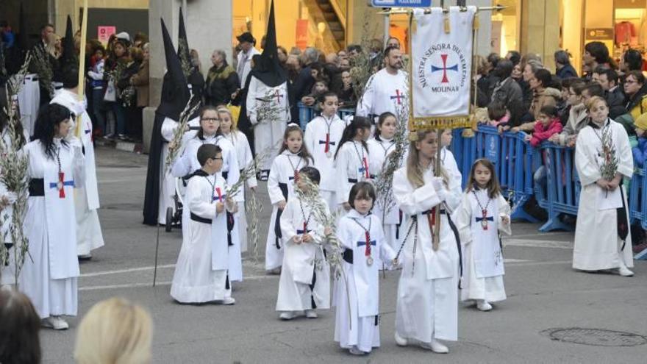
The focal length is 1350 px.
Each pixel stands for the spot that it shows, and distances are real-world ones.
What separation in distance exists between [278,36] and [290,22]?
17.8 inches

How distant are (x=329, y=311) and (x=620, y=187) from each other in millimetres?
3471

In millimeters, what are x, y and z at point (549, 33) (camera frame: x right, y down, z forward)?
(4887, -3210, 29156)

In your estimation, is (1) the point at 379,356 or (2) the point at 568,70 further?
(2) the point at 568,70

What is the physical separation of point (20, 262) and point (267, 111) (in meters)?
7.42

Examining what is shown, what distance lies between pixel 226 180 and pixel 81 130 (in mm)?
1925

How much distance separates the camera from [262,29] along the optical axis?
2906 cm

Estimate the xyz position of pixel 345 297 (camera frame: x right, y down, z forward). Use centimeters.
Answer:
(15, 81, 952)

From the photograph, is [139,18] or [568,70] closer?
[568,70]

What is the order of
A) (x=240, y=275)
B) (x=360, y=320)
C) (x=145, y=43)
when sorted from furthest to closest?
(x=145, y=43) > (x=240, y=275) > (x=360, y=320)

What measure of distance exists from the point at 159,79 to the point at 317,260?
12501mm

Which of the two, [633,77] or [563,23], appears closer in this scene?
[633,77]

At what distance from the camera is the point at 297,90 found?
21219mm

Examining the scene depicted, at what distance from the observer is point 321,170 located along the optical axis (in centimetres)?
1432

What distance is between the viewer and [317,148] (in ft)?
47.3

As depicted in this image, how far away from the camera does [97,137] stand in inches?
1005

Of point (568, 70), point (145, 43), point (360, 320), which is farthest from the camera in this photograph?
point (145, 43)

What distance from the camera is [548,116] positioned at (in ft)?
51.7

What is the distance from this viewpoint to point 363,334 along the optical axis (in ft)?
31.2

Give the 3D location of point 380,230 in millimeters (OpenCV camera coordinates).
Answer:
(415, 353, 9812)

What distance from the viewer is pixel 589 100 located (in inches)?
518

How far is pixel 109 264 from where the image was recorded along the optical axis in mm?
13484

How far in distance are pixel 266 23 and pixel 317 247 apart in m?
18.3
